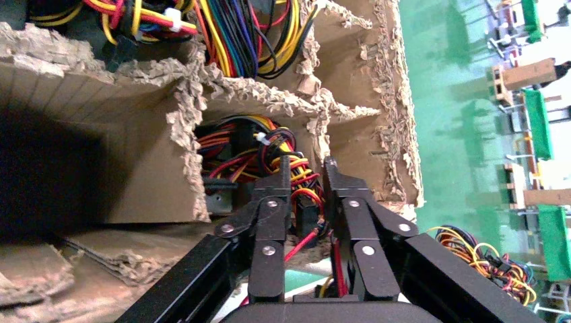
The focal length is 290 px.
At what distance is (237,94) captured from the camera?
0.560 ft

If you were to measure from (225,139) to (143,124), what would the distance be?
0.05 meters

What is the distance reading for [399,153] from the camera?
274mm

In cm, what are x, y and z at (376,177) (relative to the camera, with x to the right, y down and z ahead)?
(8.8, 1.2, 28.8)

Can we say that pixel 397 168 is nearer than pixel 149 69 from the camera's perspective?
No

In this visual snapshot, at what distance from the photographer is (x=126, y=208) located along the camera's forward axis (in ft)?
0.66

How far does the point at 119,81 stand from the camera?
13.0 cm

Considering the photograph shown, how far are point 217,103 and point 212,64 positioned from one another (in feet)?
0.10

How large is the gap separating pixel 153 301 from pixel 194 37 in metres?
0.12

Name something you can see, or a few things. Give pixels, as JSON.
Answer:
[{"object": "power supply", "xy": [258, 158]}]

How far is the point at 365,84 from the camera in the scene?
0.29 m

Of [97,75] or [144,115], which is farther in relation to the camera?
[144,115]

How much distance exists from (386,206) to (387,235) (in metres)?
0.18

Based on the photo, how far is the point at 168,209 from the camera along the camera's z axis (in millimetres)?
154

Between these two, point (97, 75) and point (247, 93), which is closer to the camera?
point (97, 75)

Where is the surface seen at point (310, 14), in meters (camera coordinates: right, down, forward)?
(0.015, -0.098, 0.191)

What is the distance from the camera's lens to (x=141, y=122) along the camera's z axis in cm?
18.5

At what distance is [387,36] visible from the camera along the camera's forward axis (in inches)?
11.02
